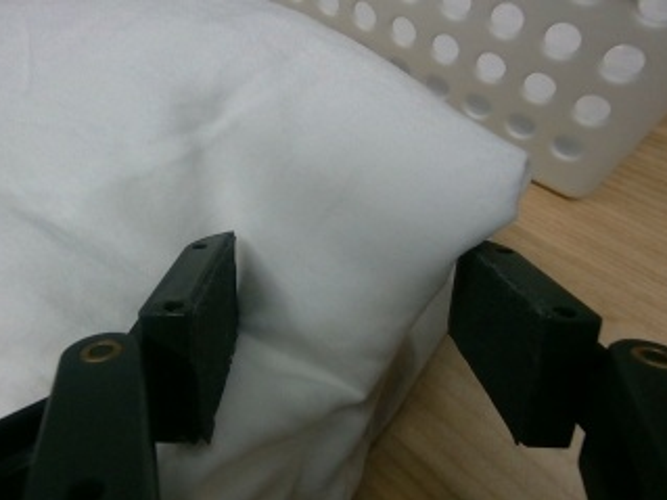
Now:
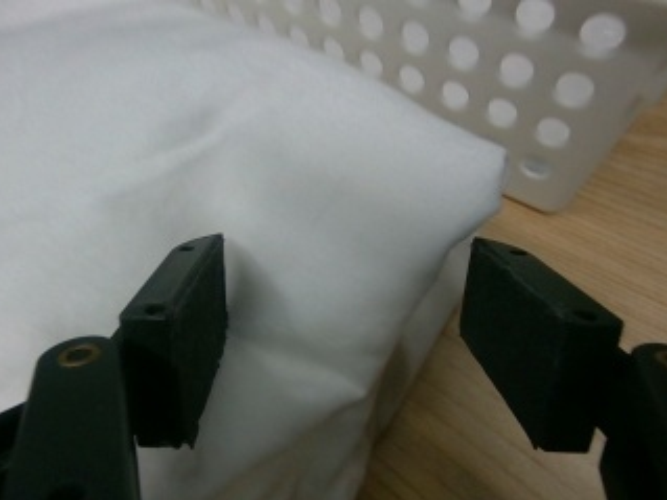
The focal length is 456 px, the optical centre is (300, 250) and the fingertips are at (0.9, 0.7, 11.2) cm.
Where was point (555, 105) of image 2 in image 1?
[598, 81]
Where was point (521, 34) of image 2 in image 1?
[574, 1]
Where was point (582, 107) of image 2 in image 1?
[628, 84]
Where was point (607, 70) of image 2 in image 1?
[662, 42]
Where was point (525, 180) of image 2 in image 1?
[554, 163]
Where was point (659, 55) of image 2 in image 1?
out of view
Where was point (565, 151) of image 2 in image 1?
[602, 132]
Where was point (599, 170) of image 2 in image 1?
[626, 160]
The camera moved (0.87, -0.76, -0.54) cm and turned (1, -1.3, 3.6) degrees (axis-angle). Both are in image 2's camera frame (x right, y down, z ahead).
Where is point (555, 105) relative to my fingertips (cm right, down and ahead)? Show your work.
Same point in image 1: (598, 81)
Lens distortion: small
With the camera's turn undone = (598, 81) rotated by (-1, 1.3, -3.6) degrees = (600, 69)
Shift in x = 600 − 555 = 45 px
Pixels from centre = 600 − 300 = 300 px
Depth = (focal length × move right − pixels from centre × move ahead) ÷ shift = (456 × 0.87 − 300 × (-0.54)) ÷ 45 = (396.72 − (-162)) ÷ 45 = 558.72 ÷ 45 = 12.4 cm
Right of the camera = (x − centre x) × depth ÷ focal length = (555 − 300) × 12.4 ÷ 456 = 6.9 cm
Down from the camera = (y − centre y) × depth ÷ focal length = (105 − 250) × 12.4 ÷ 456 = -3.9 cm
Offset = (right, down, depth) − fingertips = (6.9, -3.9, 12.4) − (0.9, 0.7, 11.2) = (6.0, -4.6, 1.2) cm
Would closing now pinch that exact spot? no
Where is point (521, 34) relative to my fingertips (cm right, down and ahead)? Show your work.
Same point in image 1: (574, 1)
Lens distortion: small
With the camera's turn undone = (574, 1) rotated by (-1, 1.3, -3.6) degrees = (569, -9)
Shift in x = 569 − 521 = 48 px
Pixels from centre = 569 − 300 = 269 px
Depth = (focal length × move right − pixels from centre × move ahead) ÷ shift = (456 × 0.87 − 269 × (-0.54)) ÷ 48 = (396.72 − (-145.26)) ÷ 48 = 541.98 ÷ 48 = 11.3 cm
Right of the camera = (x − centre x) × depth ÷ focal length = (521 − 300) × 11.3 ÷ 456 = 5.5 cm
Down from the camera = (y − centre y) × depth ÷ focal length = (34 − 250) × 11.3 ÷ 456 = -5.4 cm
Offset = (right, down, depth) − fingertips = (5.5, -5.4, 11.3) − (0.9, 0.7, 11.2) = (4.6, -6.1, 0.1) cm
Would closing now pinch that exact spot? no
